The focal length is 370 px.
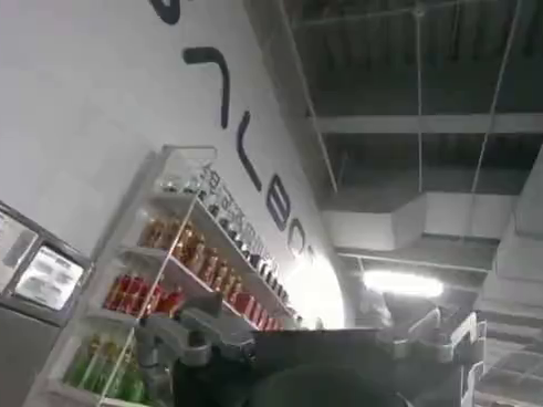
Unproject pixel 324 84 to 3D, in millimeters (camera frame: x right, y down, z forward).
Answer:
(664, -1476, 4564)

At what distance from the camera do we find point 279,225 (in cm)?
403.1

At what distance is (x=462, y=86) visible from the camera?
11.916 ft

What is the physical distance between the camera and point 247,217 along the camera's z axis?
336.3 cm

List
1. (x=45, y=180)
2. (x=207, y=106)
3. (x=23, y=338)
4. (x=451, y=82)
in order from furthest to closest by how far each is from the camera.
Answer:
(x=451, y=82) > (x=207, y=106) > (x=45, y=180) > (x=23, y=338)

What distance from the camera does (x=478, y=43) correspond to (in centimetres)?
347.6

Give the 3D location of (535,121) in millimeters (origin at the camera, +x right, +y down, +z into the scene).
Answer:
(2406, -749, 3210)

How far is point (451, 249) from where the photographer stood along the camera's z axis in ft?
18.566

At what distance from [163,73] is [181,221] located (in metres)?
0.949

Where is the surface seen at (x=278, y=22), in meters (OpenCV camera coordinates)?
(0.069, -1.814, 3.705)

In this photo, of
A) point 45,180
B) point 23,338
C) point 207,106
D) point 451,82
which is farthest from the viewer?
point 451,82

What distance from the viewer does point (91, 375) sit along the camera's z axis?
1.590 metres

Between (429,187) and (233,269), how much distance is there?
3.148 metres

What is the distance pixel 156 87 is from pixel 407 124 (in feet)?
8.836

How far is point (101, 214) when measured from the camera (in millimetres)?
1905

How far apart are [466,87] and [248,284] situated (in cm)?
289.7

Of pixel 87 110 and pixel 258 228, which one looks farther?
pixel 258 228

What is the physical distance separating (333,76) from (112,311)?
3.826 meters

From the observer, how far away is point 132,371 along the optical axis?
5.507 feet

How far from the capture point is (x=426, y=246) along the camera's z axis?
5855mm

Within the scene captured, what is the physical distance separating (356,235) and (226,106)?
3.317 m

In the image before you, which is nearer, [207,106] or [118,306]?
[118,306]

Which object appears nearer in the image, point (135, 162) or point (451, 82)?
point (135, 162)
